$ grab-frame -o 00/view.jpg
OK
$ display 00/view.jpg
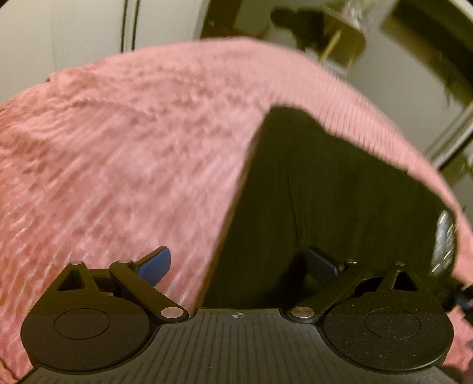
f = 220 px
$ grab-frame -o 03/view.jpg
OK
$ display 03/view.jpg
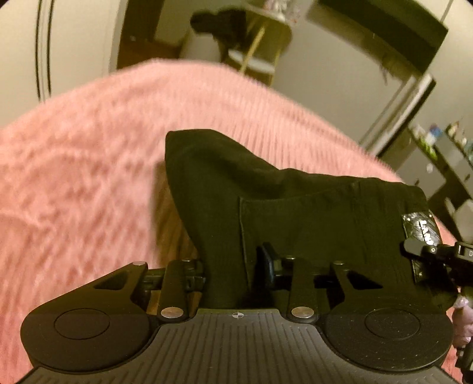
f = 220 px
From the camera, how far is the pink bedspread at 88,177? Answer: roughly 20.5 cm
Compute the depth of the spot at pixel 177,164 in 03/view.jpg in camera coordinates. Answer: roughly 20.3 cm
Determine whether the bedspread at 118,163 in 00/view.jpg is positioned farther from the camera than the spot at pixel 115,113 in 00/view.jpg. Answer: no
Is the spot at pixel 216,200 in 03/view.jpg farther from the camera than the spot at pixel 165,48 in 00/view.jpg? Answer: no
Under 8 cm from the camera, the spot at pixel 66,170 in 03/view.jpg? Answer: no
